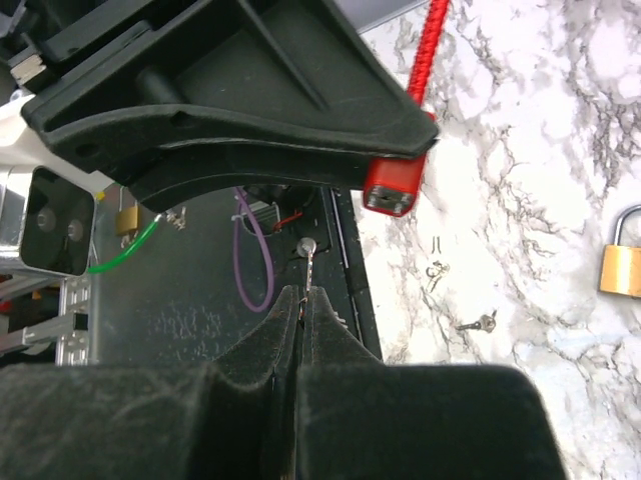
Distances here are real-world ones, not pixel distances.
<question>Could you work out the distance between the spot at (540, 182) and the spot at (595, 91)? Reply in plain English.</question>
<answer>My estimate is 12.7 cm.</answer>
<question>Can you tell how far the spot at (245, 344) is from the camera? Reply in plain English.</question>
<answer>9.1 cm.</answer>
<question>Guess how far the spot at (312, 323) is from the lens. Reply in plain English.</question>
<answer>Depth: 10.3 cm.</answer>
<question>From the camera, how far is the spot at (540, 182)? Reply in plain English.</question>
<answer>Estimated at 46.1 cm.</answer>
<question>In this photo, does the spot at (297, 361) lie less than 3.5 cm from the point the shot was taken from? (yes/no)</question>
<answer>No.</answer>
<question>Guess how far the spot at (275, 346) is from the lens. Reply in plain English.</question>
<answer>The camera is 8.8 cm from the spot at (275, 346).</answer>
<question>Can you estimate how far the spot at (297, 361) is from the spot at (275, 346)? Reply in plain English.</question>
<answer>It comes to 0.9 cm.</answer>
<question>Which one is closer up, the spot at (595, 91) or the spot at (298, 86)? Reply in plain English.</question>
<answer>Closer: the spot at (298, 86)</answer>
